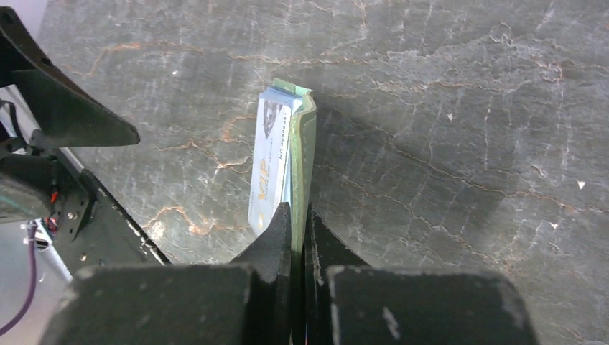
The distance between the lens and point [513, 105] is 7 inches.
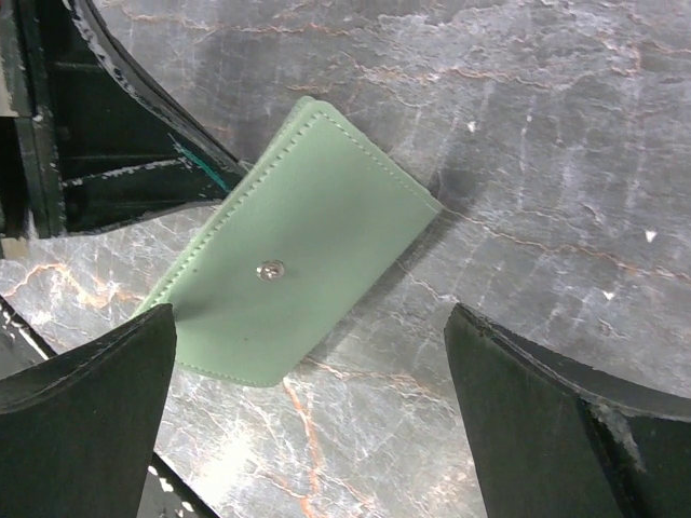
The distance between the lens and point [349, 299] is 7 inches.
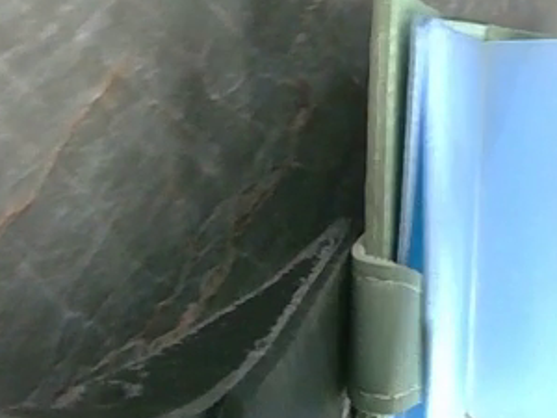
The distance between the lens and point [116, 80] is 5 inches.
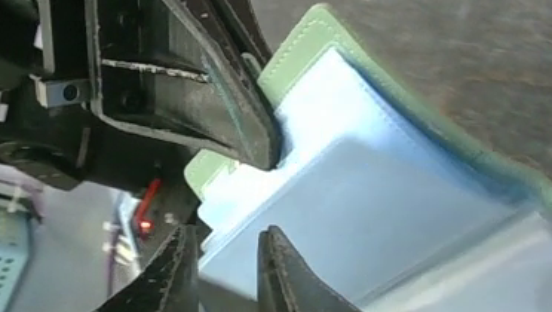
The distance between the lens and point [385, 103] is 7 inches.
